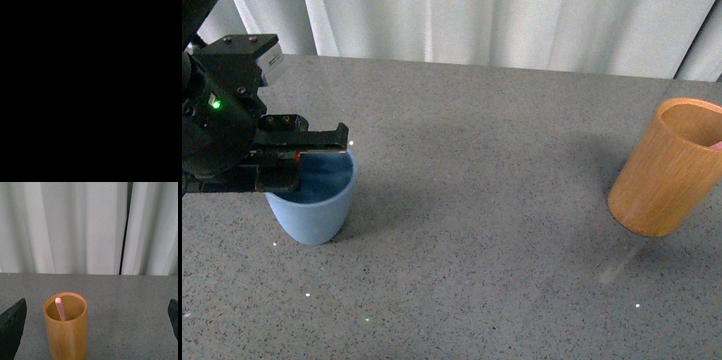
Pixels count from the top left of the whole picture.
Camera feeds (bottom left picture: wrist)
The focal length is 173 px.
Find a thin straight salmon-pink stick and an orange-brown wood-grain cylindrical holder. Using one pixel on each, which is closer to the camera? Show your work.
Thin straight salmon-pink stick: at (59, 309), depth ≈ 23.9 cm
Orange-brown wood-grain cylindrical holder: at (66, 336), depth ≈ 29.7 cm
Compare the depths: 23.9 < 29.7
Closer to the camera: thin straight salmon-pink stick
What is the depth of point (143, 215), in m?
0.522
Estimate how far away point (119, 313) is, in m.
0.472
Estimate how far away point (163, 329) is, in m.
0.422
